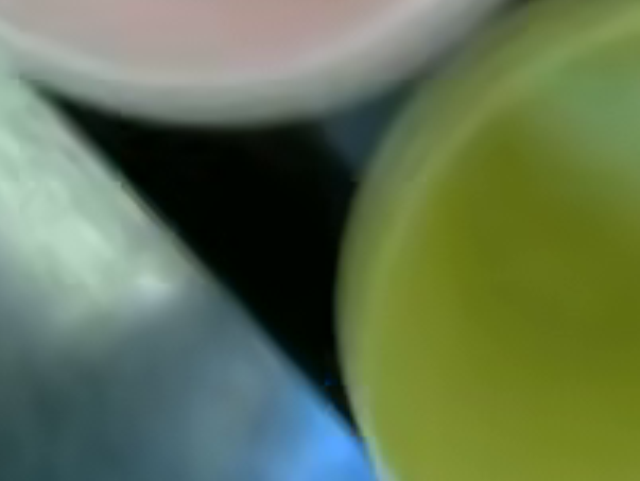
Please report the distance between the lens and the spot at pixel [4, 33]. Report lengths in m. approximately 0.120 metres
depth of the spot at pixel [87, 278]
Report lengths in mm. approximately 213 millimetres
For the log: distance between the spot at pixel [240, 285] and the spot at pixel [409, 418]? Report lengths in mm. approximately 92 millimetres
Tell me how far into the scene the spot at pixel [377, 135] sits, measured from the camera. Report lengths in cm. approximately 20.4 centimetres
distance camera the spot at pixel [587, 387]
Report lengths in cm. approximately 13.4 centimetres
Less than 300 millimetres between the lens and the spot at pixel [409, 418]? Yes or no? yes
